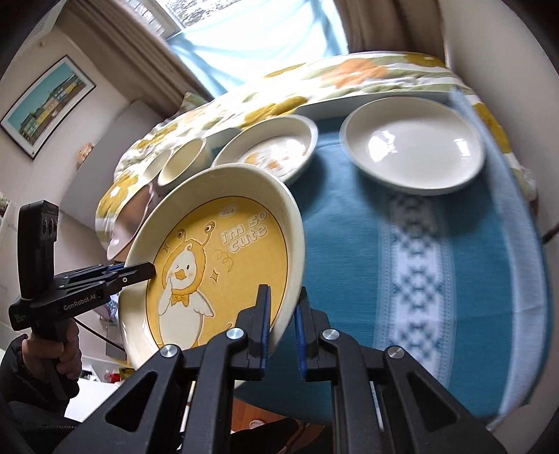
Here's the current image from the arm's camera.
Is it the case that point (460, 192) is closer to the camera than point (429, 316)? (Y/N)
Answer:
N
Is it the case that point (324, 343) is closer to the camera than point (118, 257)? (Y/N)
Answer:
Y
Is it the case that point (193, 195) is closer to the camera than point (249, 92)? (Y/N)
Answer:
Y
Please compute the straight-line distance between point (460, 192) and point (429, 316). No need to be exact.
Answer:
13cm
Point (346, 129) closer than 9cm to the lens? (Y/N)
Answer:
N
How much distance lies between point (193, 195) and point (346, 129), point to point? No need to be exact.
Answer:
19cm
